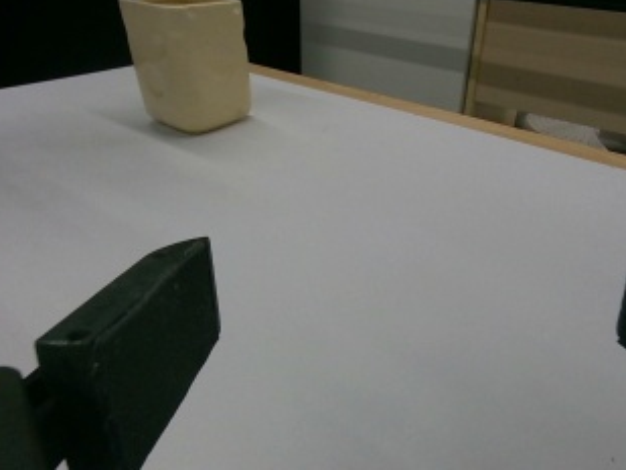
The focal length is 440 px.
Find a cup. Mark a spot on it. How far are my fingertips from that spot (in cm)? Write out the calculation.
Where the fingertips would meet: pixel (412, 252), depth: about 11.2 cm
Cup: pixel (183, 25), depth: about 35.3 cm
Ahead = object depth - fingertip depth = 35.3 - 11.2 = 24.1 cm
Right of the fingertips: about -16.6 cm
Down from the fingertips: about -16.9 cm
Straight-line distance = sqrt(ahead^2 + right^2 + down^2) = sqrt(24.1^2 + (-16.6)^2 + (-16.9)^2) = 33.8 cm
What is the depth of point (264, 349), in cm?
19.9
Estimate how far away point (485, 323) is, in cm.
21.9
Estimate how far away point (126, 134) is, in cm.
40.3
